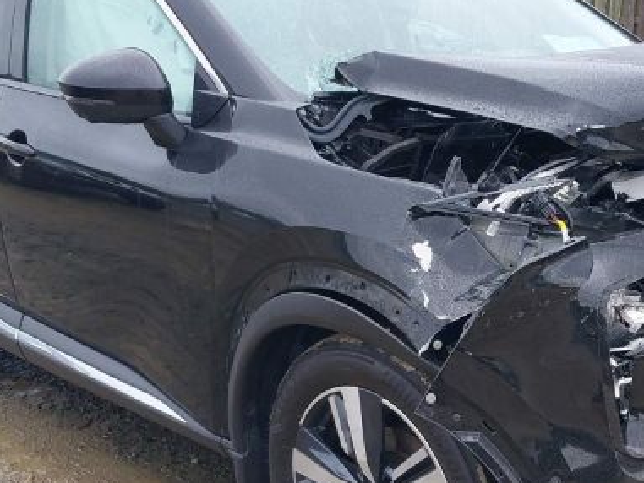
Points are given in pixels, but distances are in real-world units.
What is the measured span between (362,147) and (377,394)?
2.11ft

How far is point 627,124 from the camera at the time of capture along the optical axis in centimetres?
239

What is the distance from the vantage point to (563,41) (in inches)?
148

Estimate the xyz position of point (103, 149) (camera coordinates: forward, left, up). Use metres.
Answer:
(3.45, 0.66, 0.28)

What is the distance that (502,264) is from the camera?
235 cm

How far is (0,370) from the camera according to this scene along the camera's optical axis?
5.31m

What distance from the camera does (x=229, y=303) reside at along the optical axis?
3.04m

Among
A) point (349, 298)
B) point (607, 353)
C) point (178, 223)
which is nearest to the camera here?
point (607, 353)

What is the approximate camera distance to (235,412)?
10.1ft

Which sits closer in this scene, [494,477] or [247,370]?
[494,477]

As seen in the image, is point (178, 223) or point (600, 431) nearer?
point (600, 431)

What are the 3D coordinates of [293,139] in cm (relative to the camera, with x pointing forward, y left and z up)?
(291, 7, 26)

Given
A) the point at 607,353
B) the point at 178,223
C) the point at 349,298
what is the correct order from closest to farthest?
the point at 607,353 < the point at 349,298 < the point at 178,223

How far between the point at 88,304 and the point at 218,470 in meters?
0.86

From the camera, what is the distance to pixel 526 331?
2.23 m

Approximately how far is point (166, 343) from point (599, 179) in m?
1.46

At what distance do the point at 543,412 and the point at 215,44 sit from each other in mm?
1522

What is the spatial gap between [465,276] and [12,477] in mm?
2418

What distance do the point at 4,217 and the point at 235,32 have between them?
4.04 feet

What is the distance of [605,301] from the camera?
2.15 m

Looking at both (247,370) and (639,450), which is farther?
(247,370)

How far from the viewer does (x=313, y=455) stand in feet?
9.46

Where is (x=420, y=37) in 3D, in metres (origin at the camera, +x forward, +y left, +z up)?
(3.50, -0.31, 0.64)
